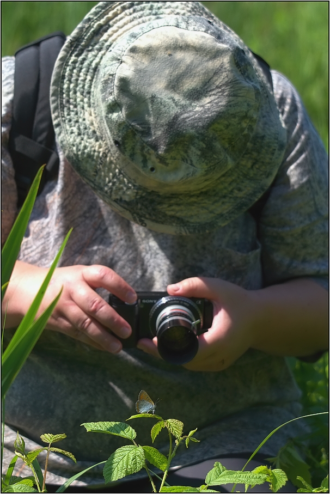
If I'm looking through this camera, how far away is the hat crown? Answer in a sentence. The camera is separated from the hat crown by 89.8 cm.
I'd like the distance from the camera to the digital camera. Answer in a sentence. Relative to the camera, the digital camera sits at a depth of 97.7 cm.
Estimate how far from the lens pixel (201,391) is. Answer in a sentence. From where the picture was taken, pixel (201,391) is about 112.3 cm away.
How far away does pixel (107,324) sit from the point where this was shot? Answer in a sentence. The estimated depth of pixel (107,324) from the camera is 100.5 cm.
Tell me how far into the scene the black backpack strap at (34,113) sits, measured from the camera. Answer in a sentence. The distance from the camera to the black backpack strap at (34,113) is 105.4 cm.
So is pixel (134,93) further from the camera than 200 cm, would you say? no
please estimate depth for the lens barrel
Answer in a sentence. The picture puts the lens barrel at a depth of 98.6 cm.
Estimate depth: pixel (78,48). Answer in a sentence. The distance from the camera to pixel (78,48) is 97.8 cm.
